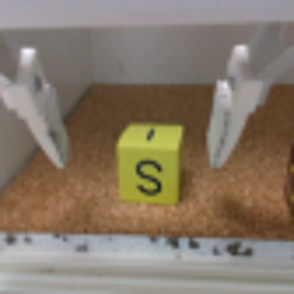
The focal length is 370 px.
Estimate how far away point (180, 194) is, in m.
0.213
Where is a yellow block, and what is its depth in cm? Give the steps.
Position in the image: (148, 155)
Endpoints: (120, 162), (180, 162)
Apparent size = 180 - 120 = 60 px
True size ≈ 3.1 cm
Distance = focal length × true size / apparent size = 370 × 3.1 / 60 = 19.1 cm
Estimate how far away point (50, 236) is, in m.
0.187
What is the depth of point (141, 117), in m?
0.336
